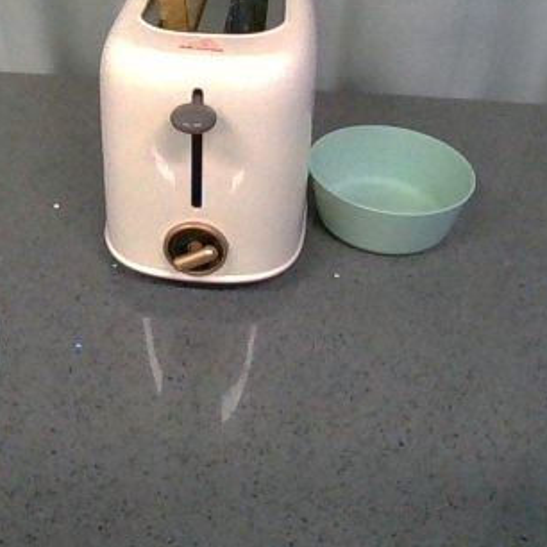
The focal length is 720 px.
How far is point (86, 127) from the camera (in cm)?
66.1
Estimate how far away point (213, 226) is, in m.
0.42
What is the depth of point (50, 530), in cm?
32.4
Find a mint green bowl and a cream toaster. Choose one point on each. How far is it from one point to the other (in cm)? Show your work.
Mint green bowl: pixel (392, 185), depth ~ 57.4 cm
Cream toaster: pixel (204, 108), depth ~ 37.2 cm
Gap across the image ~ 15.6 cm
Depth gap = 57.4 - 37.2 = 20.2 cm
Distance = sqrt(gap across the image**2 + depth gap**2) = sqrt(15.6**2 + 20.2**2) = 25.5 cm
